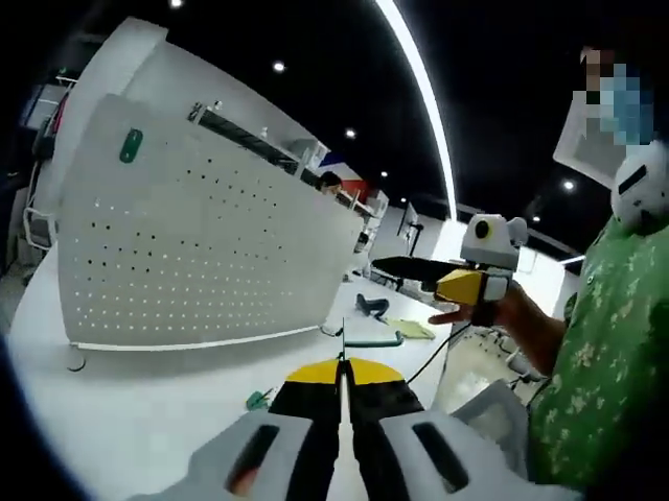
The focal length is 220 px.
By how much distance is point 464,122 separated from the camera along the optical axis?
2.15m

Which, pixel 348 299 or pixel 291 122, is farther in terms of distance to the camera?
pixel 291 122

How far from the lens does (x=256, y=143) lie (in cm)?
230.2

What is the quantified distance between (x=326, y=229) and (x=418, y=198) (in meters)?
5.44

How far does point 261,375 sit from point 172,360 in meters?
0.18

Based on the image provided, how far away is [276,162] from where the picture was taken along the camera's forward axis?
2.95 metres

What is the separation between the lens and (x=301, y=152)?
284.0 centimetres

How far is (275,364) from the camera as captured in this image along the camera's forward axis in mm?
416

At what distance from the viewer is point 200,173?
0.26 meters

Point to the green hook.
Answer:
(372, 343)

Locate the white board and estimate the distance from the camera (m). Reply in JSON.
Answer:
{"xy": [209, 251], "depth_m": 0.322}

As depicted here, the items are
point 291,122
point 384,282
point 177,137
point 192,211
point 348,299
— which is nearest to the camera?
point 177,137

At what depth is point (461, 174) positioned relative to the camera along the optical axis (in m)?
3.52

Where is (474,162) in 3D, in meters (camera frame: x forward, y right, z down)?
(2.920, 2.192, -1.534)

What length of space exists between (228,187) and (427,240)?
19.774 feet

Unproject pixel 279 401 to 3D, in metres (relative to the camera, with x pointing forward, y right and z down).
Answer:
(0.063, -0.021, 0.051)

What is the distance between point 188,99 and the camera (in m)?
1.60

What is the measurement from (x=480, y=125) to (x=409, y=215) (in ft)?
5.39

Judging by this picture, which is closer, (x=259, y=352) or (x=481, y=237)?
(x=481, y=237)

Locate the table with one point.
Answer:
[125, 418]
